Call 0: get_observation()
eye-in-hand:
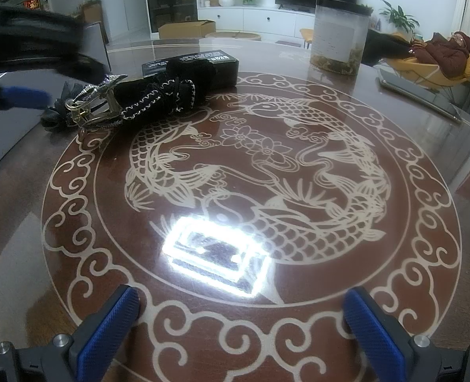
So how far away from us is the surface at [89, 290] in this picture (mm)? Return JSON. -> {"value_mm": 111}
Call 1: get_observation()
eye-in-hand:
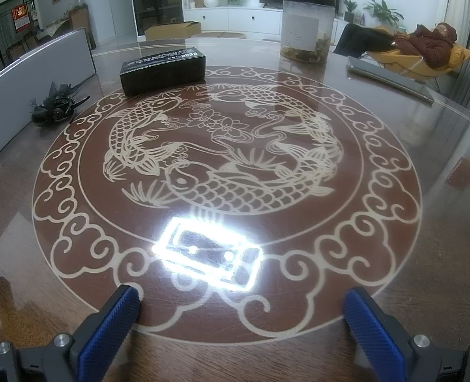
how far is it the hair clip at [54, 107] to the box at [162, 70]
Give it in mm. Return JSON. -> {"value_mm": 147}
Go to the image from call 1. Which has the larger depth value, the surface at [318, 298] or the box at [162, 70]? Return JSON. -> {"value": "box at [162, 70]"}
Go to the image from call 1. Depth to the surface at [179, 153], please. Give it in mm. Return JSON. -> {"value_mm": 187}
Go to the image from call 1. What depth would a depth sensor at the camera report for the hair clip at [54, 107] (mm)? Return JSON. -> {"value_mm": 231}
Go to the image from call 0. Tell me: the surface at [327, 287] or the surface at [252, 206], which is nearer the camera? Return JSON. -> {"value": "surface at [327, 287]"}
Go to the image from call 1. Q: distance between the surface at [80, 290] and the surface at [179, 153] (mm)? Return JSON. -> {"value_mm": 123}
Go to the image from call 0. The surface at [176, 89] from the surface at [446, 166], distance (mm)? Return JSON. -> {"value_mm": 280}
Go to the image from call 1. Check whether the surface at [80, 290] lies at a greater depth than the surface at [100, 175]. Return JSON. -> {"value": false}
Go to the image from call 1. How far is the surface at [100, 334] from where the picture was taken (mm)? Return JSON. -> {"value_mm": 67}
